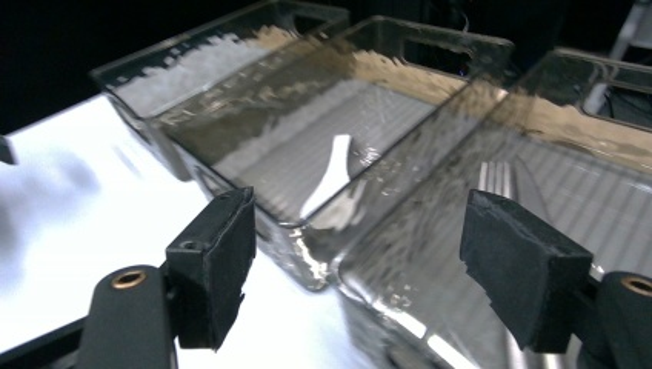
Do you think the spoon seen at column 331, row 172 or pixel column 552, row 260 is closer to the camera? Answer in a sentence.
Between the spoon seen at column 331, row 172 and pixel column 552, row 260, the one more in the foreground is pixel column 552, row 260.
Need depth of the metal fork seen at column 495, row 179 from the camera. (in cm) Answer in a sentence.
The metal fork seen at column 495, row 179 has a depth from the camera of 27.3 cm.
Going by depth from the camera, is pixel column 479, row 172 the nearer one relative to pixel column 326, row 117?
yes
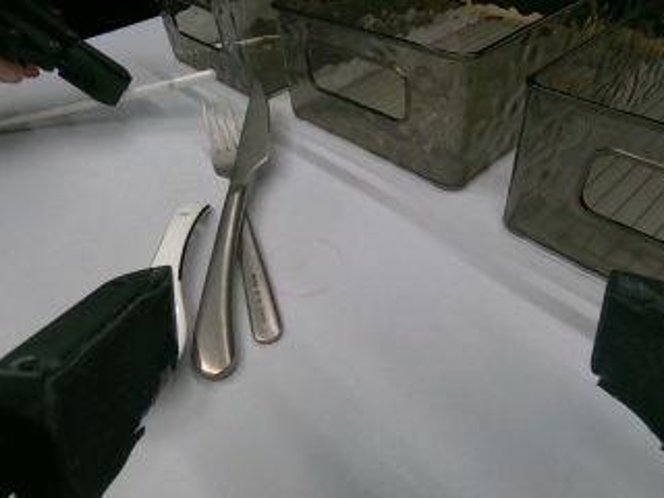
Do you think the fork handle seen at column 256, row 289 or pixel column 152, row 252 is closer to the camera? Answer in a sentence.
Between the fork handle seen at column 256, row 289 and pixel column 152, row 252, the one more in the foreground is the fork handle seen at column 256, row 289.
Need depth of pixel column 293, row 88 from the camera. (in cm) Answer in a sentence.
Pixel column 293, row 88 has a depth from the camera of 31.1 cm.
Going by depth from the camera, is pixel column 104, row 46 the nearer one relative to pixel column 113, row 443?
no
